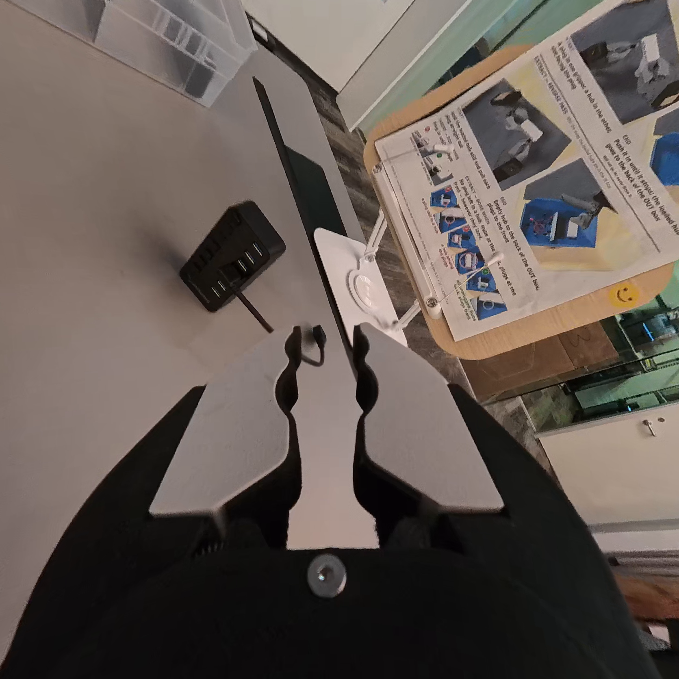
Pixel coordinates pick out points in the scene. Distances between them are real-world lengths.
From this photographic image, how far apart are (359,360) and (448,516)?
0.067 metres

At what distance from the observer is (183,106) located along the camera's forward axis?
0.418 metres

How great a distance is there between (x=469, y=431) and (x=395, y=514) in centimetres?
2.7

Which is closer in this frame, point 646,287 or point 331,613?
point 331,613

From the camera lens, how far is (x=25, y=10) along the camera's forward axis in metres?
0.309

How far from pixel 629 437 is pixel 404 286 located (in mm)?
2620

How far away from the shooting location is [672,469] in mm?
2934

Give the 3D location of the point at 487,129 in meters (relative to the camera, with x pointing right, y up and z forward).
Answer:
(0.173, 0.248, 0.399)

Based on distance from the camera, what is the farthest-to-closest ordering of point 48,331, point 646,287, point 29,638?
point 646,287, point 48,331, point 29,638

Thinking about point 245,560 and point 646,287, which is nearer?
point 245,560

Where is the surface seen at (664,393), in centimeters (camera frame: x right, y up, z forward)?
(404.1, -68.8, 417.7)

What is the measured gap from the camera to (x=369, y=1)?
2.633 meters

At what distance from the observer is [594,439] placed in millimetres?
3255

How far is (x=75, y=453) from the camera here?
206 mm

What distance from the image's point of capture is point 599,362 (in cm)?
220.6

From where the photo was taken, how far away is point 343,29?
274.1 cm

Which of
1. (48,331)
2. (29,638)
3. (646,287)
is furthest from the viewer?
(646,287)

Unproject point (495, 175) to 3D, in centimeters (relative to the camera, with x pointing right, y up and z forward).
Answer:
(18.0, 18.9, 39.0)

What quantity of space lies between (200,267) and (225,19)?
367 millimetres

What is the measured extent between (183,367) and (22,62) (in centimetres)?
30.3

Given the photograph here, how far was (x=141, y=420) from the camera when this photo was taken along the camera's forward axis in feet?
0.789

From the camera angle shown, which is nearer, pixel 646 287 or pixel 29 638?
pixel 29 638

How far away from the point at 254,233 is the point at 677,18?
465 mm
